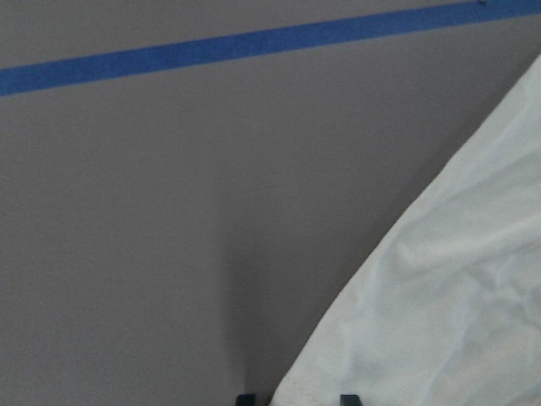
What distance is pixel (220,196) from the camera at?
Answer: ~15.6 cm
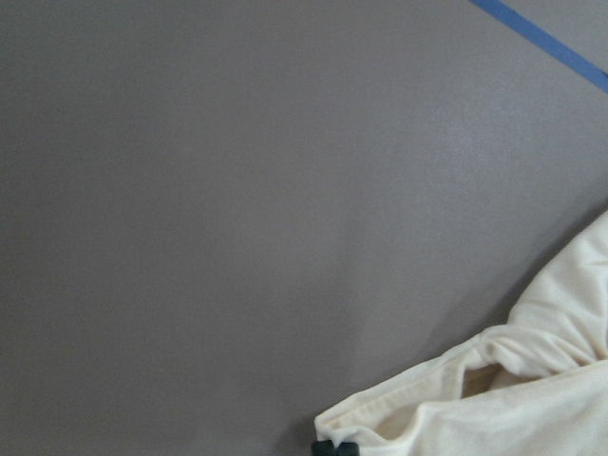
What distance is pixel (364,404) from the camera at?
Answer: ~17.3 cm
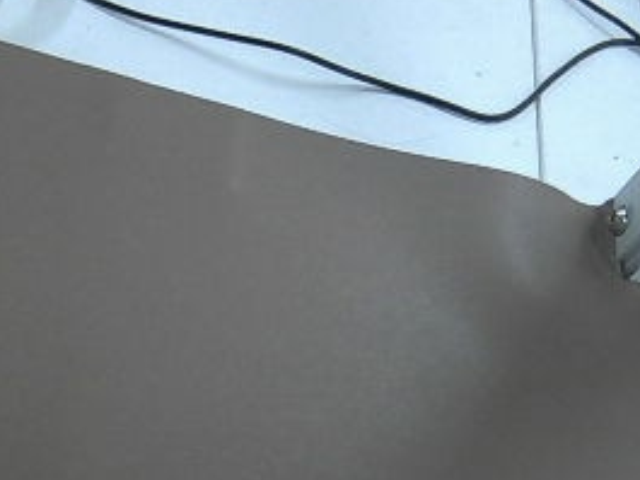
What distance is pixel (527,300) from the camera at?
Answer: ~35.6 cm
